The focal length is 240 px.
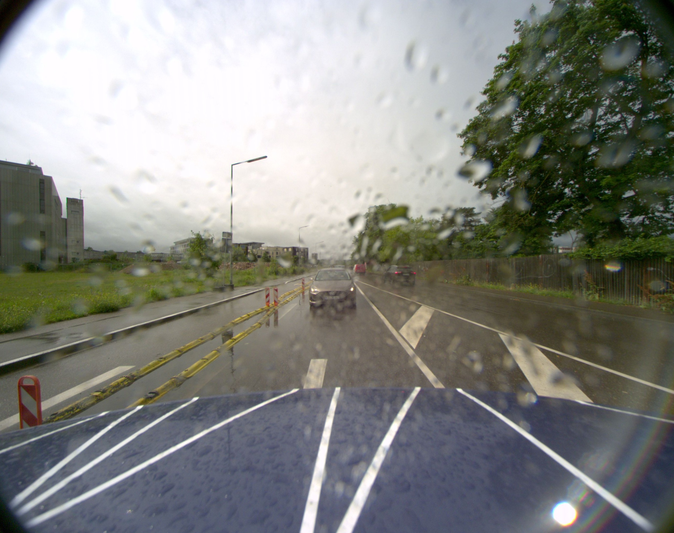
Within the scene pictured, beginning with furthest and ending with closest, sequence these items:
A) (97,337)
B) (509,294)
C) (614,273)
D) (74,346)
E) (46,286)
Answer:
(46,286)
(509,294)
(614,273)
(97,337)
(74,346)

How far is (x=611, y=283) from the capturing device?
9.54 metres

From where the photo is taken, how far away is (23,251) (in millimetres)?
55448

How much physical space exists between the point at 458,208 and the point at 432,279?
65.7 meters

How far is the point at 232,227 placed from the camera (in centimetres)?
1580

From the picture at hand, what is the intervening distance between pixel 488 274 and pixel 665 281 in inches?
335

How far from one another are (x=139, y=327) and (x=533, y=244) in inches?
2987

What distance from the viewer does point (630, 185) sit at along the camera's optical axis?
1413 centimetres

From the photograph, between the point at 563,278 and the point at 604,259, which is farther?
the point at 563,278

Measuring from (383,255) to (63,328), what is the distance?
29945 millimetres

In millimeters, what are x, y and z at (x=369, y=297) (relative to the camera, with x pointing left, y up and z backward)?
(-1583, -1433, -11929)

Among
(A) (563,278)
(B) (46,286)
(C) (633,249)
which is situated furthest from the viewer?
(B) (46,286)

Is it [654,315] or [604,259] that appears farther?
[604,259]

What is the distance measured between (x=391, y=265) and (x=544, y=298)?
93.3 feet

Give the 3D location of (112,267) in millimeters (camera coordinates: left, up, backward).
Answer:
(49578, 377, -51954)

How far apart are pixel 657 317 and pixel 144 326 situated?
15418mm

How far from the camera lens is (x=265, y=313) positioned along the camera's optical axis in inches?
333

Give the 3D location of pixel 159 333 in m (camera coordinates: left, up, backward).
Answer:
(4.72, -1.69, -6.26)

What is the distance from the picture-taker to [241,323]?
688cm

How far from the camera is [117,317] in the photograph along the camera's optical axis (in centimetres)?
751

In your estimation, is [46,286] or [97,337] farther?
[46,286]

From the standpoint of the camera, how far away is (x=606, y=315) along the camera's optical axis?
7852 millimetres

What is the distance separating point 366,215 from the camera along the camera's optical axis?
53.5 m
